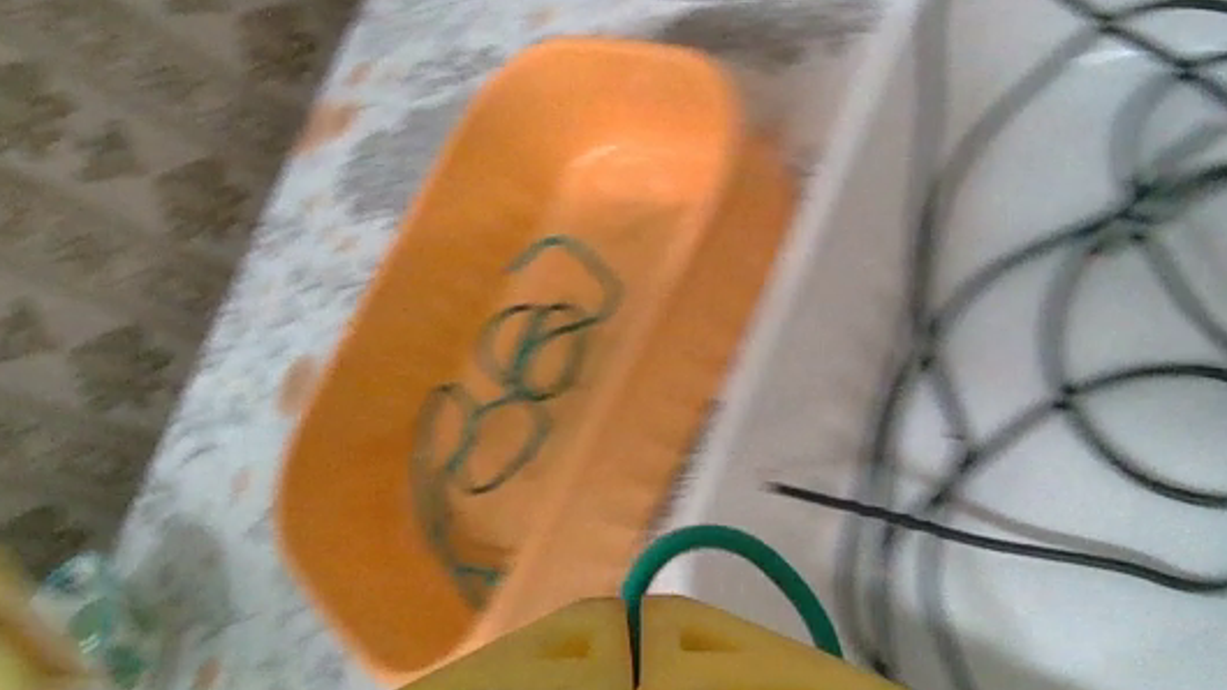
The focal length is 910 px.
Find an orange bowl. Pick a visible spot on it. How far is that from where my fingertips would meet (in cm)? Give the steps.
Where the fingertips would meet: at (634, 647), depth ≈ 9.3 cm
Orange bowl: at (616, 142), depth ≈ 41.3 cm
Forward = object depth - fingertip depth = 41.3 - 9.3 = 32.0 cm
Right of the fingertips ≈ -0.4 cm
Down from the fingertips ≈ -10.9 cm
Distance = √(forward² + right² + down²) = √(32.0² + (-0.4)² + (-10.9)²) = 33.8 cm
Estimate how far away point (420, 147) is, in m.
0.547
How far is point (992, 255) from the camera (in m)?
0.283
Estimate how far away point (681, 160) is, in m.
0.387
